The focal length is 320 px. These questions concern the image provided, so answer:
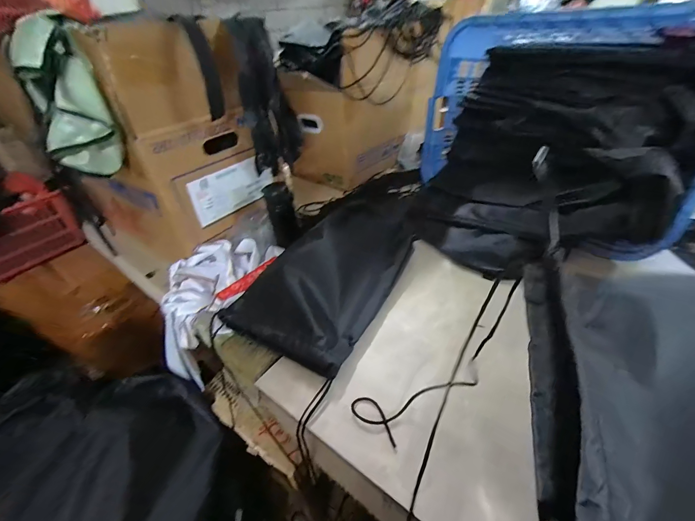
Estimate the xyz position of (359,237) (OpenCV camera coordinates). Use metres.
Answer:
(0.027, -0.050, 0.696)

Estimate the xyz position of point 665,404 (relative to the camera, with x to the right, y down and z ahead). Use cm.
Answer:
(25.0, 11.3, 25.1)

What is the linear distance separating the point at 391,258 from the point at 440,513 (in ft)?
1.389

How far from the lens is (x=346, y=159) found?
0.956 meters

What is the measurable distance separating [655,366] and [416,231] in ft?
1.643

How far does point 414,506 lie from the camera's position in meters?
0.358

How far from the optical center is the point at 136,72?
0.516m

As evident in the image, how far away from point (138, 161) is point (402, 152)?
0.776 meters

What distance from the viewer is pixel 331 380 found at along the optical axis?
47.9 cm

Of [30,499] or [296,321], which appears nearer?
[296,321]

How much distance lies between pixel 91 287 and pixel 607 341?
1.261 metres

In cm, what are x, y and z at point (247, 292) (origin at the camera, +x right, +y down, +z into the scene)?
(-19.8, 6.3, 63.0)

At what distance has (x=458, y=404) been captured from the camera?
17.47 inches

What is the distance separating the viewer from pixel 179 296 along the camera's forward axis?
61.9cm

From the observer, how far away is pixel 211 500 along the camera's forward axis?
0.665 meters

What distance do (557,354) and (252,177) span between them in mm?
669

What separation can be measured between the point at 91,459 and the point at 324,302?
2.001 feet

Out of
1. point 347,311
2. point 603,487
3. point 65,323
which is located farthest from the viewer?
point 65,323

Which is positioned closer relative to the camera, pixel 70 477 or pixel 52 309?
pixel 70 477

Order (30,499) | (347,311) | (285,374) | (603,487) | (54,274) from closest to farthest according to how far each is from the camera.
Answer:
(603,487), (285,374), (347,311), (30,499), (54,274)

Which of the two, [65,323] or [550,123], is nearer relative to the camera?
[550,123]

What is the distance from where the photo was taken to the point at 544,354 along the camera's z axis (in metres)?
0.253

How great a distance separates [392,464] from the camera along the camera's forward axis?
0.391 metres
